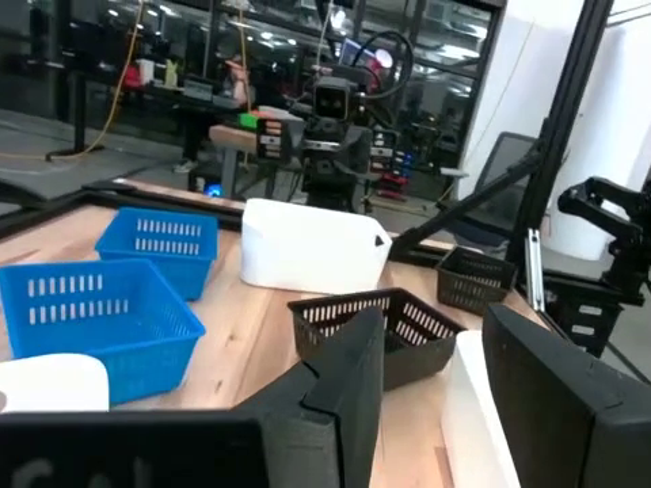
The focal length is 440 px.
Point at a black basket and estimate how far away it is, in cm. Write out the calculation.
Position in the image: (476, 290)
Edges: (437, 270), (506, 293)
Size in the image = √((506 - 437)² + (293 - 270)²) = 73 px
True size ≈ 10.4 cm
Depth = focal length · true size / size in the image = 440 · 10.4 / 73 = 62.7 cm
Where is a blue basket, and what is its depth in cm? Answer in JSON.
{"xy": [99, 309], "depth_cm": 41.0}
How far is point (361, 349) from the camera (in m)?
0.079
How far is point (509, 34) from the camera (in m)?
3.978
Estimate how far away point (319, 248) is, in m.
0.558
